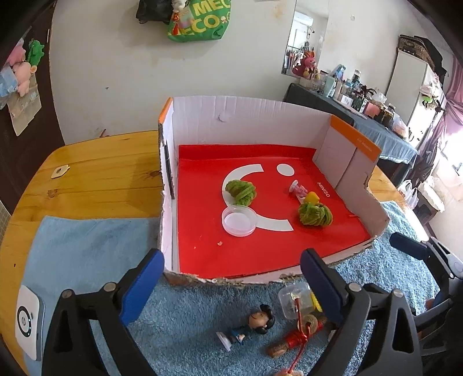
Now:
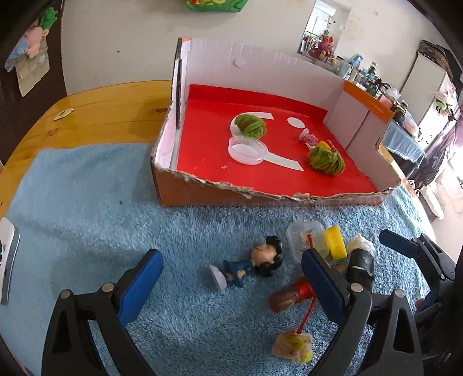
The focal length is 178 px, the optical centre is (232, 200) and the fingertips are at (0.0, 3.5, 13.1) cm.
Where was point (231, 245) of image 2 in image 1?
[232, 313]
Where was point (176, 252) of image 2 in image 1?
[189, 323]
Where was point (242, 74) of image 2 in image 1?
[228, 127]
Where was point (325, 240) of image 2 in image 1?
[311, 298]
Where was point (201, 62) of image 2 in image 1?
[186, 122]
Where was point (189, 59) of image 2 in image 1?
[174, 121]
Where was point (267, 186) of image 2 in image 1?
[259, 261]
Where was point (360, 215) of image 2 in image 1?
[348, 260]
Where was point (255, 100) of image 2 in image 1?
[244, 152]
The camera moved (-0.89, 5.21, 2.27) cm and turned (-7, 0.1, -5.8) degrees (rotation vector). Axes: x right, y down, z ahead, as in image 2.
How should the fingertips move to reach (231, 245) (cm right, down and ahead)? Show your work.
Same point in image 1: (232, 313)
Lens distortion: too large to triangulate
Depth ≈ 13.0 cm
Right of the camera = (x − centre x) × depth / focal length = (231 − 232) × 13.0 / 178 = -0.1 cm
Down from the camera = (y − centre y) × depth / focal length = (245 − 200) × 13.0 / 178 = 3.3 cm
Offset = (right, down, depth) − fingertips = (-0.1, 3.3, 13.0) − (0.0, 3.5, 13.1) = (-0.1, -0.2, -0.1) cm
Between the fingers? yes
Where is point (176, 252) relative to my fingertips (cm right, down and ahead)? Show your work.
Same point in image 1: (189, 323)
Lens distortion: too large to triangulate
Depth ≈ 11.9 cm
Right of the camera ≈ -4.0 cm
Down from the camera ≈ 3.7 cm
Offset = (right, down, depth) − fingertips = (-4.0, 3.7, 11.9) − (0.0, 3.5, 13.1) = (-4.0, 0.2, -1.2) cm
Between the fingers? maybe
